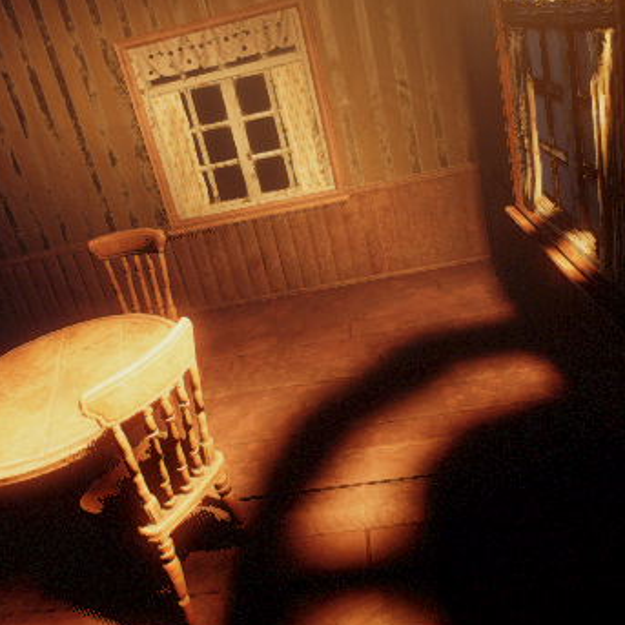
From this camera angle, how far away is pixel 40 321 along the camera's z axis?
5504 mm

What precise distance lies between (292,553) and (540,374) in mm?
1794

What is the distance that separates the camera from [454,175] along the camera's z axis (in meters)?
4.78

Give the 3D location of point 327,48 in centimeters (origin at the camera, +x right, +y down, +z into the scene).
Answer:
(11, -208, 434)

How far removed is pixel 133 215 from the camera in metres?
5.03

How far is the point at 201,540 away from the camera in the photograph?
10.1 feet

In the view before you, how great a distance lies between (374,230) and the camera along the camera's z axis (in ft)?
16.5

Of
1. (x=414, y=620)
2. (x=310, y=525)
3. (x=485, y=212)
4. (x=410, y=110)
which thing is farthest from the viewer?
(x=485, y=212)

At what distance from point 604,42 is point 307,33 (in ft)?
8.67

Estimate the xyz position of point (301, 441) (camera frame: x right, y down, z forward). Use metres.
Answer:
(-0.08, 0.73, 3.56)

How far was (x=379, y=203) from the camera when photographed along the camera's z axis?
490cm

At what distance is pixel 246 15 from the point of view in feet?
13.6

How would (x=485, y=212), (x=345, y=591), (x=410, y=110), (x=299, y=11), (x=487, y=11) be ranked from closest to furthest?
(x=345, y=591) < (x=487, y=11) < (x=299, y=11) < (x=410, y=110) < (x=485, y=212)

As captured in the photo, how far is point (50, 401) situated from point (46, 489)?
3.28ft

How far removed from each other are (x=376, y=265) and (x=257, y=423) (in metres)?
1.99

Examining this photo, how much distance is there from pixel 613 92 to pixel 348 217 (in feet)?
9.65

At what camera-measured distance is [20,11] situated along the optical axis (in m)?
4.22

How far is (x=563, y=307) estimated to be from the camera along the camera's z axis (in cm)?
342

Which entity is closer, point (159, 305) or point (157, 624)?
point (157, 624)

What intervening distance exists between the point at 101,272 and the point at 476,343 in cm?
331

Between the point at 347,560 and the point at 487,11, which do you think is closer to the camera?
the point at 347,560

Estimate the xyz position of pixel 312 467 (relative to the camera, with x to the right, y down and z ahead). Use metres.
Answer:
(-0.01, 0.81, 3.33)

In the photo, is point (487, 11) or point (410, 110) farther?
point (410, 110)
